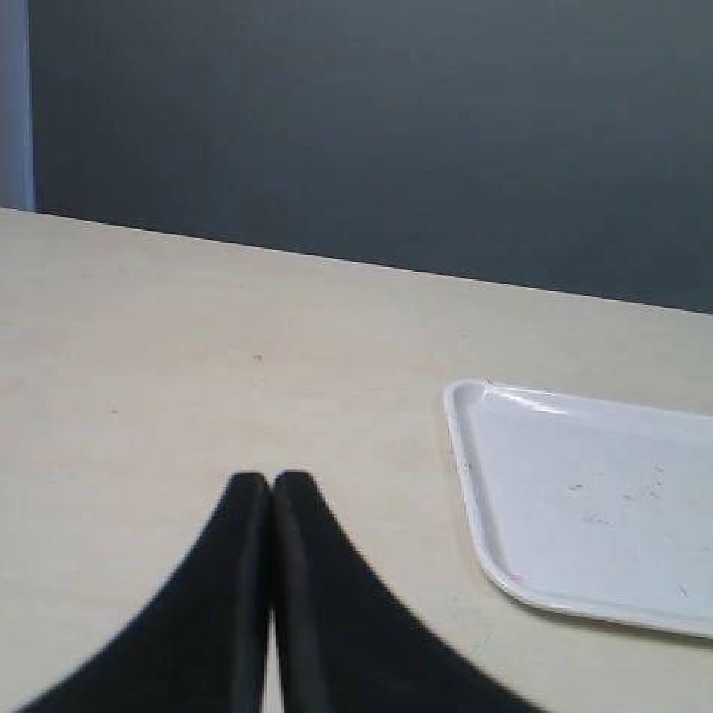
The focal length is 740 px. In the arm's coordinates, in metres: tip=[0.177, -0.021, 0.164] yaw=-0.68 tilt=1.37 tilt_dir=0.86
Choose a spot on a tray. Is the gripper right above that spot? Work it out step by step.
Tray: at (615, 501)
Going straight down, the gripper lands: below the picture
Error right in the picture ~ 0.238 m
Error up in the picture ~ 0.237 m
Picture right, in the arm's axes = (cos(yaw), sin(yaw)) = (cos(-0.68), sin(-0.68)) = (0.778, -0.629)
Picture up, in the arm's axes = (-sin(yaw), cos(yaw)) = (0.629, 0.778)
Move = error right * picture right + error up * picture up = 0.238 * (0.778, -0.629) + 0.237 * (0.629, 0.778) = (0.334, 0.035) m
New position = tip + move = (0.177, -0.021) + (0.334, 0.035) = (0.511, 0.014) m
Distance to move = sqrt(0.334**2 + 0.035**2) = 0.336 m
Lined up (within 0.02 m)? 0.336 >= 0.02, so no
